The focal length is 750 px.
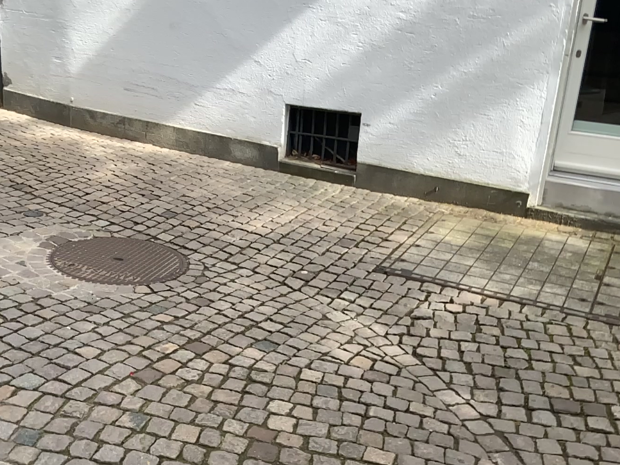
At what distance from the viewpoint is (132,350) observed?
116 inches

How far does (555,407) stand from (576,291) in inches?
46.5

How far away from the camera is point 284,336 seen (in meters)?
3.23

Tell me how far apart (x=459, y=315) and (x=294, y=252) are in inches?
42.2

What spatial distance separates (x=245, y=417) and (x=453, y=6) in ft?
10.7

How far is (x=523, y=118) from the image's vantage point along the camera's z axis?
4.83 metres

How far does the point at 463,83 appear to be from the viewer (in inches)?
193

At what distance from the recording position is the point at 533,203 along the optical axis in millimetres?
4939

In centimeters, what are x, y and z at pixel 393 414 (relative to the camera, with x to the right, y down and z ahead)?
(30, 66, 270)

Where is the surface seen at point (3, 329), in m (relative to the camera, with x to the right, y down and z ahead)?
(-1.25, 0.39, 2.97)

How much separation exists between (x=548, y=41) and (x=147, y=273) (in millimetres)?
2798

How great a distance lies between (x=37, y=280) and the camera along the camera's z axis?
3.51 m

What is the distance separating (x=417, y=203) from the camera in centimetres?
504

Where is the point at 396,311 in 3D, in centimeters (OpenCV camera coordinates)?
(41, 38, 358)

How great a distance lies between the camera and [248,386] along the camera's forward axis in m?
2.78

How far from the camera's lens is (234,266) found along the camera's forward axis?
3.98 m
